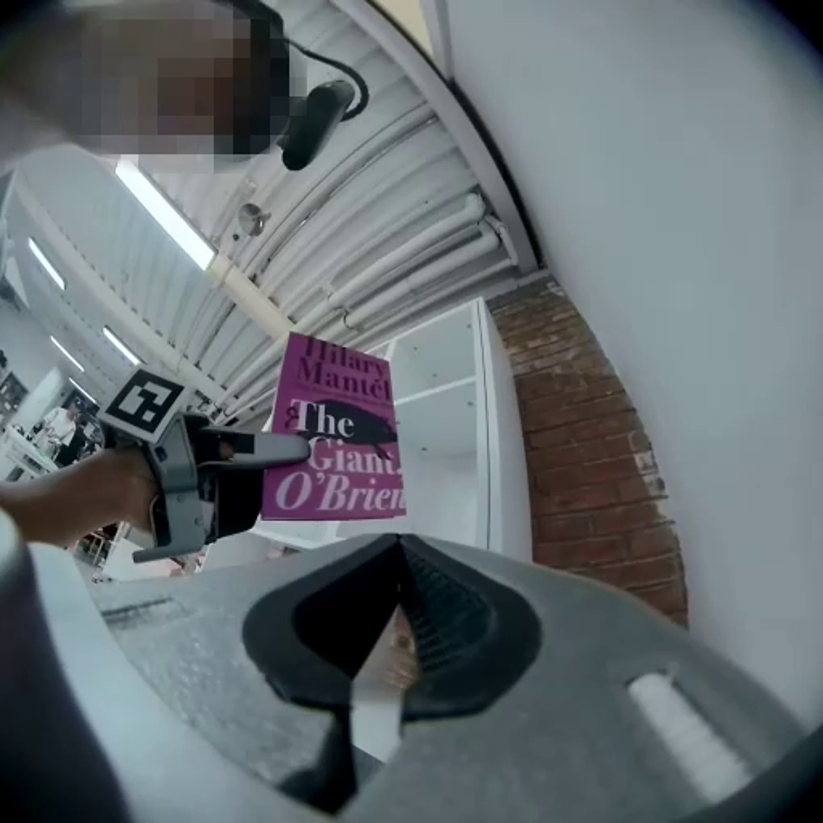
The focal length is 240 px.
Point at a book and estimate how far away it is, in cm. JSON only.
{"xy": [339, 450], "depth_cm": 27.0}
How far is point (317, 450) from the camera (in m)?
0.255
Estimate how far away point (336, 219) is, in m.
1.345
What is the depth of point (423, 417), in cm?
55.9
